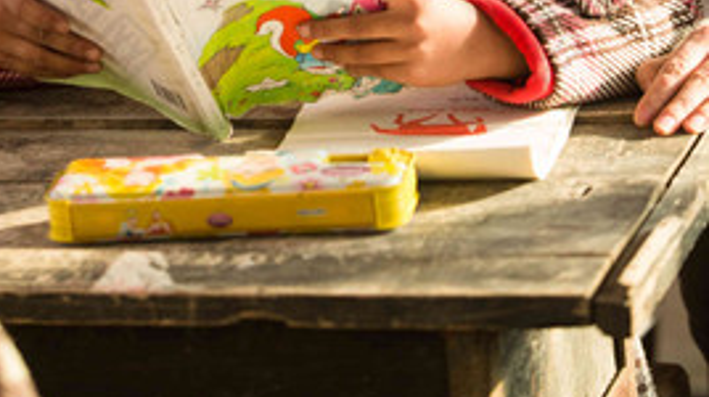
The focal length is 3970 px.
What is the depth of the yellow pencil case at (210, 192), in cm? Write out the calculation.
Edge pixels: (47, 202), (417, 188)
Actual size ≈ 16.6 cm
Apparent size = √((417 - 47)² + (202 - 188)²) = 370 px
Depth = focal length · actual size / apparent size = 3970 · 16.6 / 370 = 178.1 cm
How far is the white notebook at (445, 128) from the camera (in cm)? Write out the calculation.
Edge pixels: (285, 134), (570, 134)
Actual size ≈ 13.4 cm
Apparent size = 570 - 285 = 285 px
Depth = focal length · actual size / apparent size = 3970 · 13.4 / 285 = 186.7 cm
